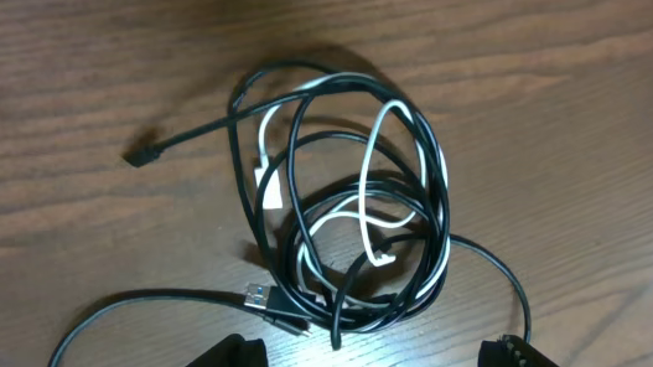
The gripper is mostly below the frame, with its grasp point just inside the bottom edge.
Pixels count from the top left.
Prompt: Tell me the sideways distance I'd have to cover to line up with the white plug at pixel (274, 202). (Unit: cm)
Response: Left: 6.3 cm

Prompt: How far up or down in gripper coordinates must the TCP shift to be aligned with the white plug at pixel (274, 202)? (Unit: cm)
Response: Down: 3.2 cm

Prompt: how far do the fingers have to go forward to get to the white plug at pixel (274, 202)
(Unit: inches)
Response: 6.4 in

